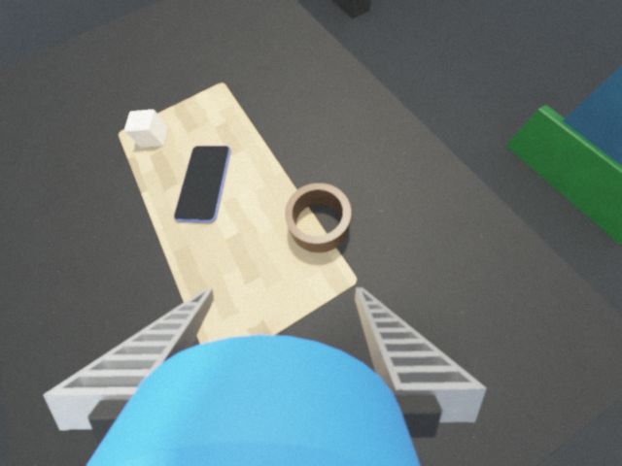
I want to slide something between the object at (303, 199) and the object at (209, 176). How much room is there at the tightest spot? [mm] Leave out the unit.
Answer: 127
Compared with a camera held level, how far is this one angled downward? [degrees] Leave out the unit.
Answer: 68
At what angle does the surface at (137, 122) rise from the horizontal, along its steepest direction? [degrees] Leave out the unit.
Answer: 0
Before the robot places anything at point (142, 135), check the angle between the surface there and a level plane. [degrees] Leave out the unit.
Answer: 89
